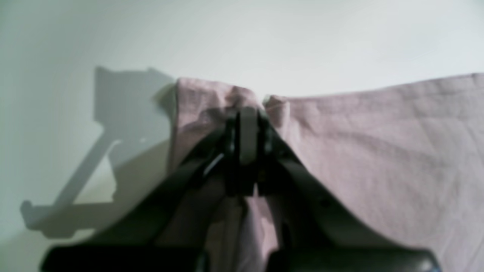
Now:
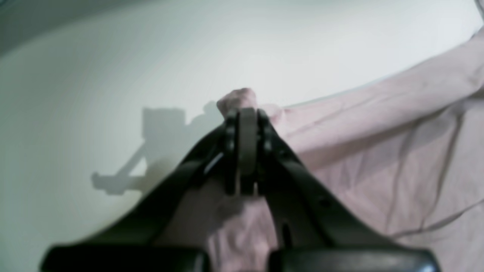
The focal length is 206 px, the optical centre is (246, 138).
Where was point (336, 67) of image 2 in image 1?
[416, 21]
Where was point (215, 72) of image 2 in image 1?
out of view
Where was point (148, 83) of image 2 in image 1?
out of view
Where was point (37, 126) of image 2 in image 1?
out of view
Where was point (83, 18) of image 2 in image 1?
out of view
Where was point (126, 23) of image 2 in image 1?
out of view
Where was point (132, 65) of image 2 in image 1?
out of view
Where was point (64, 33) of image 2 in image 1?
out of view
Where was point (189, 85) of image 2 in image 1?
out of view
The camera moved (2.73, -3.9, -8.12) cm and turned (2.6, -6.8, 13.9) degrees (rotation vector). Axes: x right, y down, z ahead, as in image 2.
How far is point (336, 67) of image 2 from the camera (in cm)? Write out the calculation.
Same point in image 1: (416, 21)
Lens distortion: small
With the camera's turn undone = (416, 21) rotated by (-2.6, 6.8, -13.9) degrees = (419, -21)
Shift in y = -21 - 67 = -88 px
Pixels from centre = -21 - 138 = -159 px
Depth = (focal length * move down - pixels from centre * move ahead) / shift = (206 * (-3.9) - (-159) * (-8.12)) / (-88) = (-803.4 - 1291.08) / (-88) = -2094.48 / (-88) = 23.8 cm
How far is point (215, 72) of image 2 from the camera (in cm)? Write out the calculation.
Same point in image 1: out of view, so can't triangulate
Estimated depth ~ 23.9 cm
